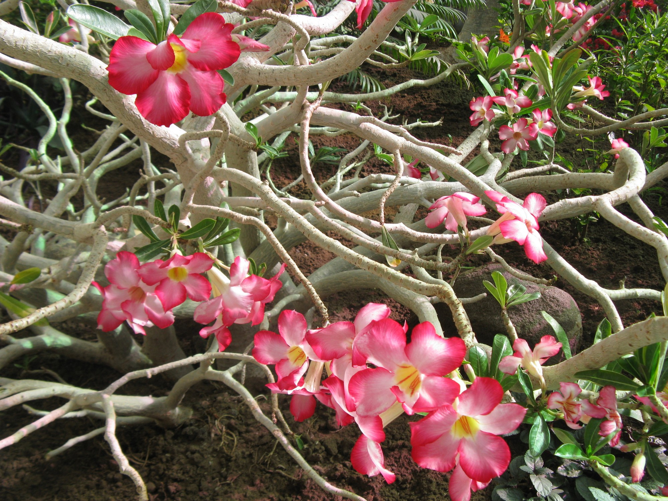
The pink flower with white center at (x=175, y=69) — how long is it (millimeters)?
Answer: 72
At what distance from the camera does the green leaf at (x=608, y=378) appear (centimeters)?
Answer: 32.7
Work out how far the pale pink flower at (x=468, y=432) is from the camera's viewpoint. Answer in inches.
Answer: 9.4
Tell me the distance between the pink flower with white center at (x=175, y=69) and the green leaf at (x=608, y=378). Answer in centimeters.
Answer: 34.4
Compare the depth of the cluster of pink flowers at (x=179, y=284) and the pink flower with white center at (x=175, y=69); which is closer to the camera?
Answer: pink flower with white center
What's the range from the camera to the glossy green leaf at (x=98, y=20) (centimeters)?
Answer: 30.6
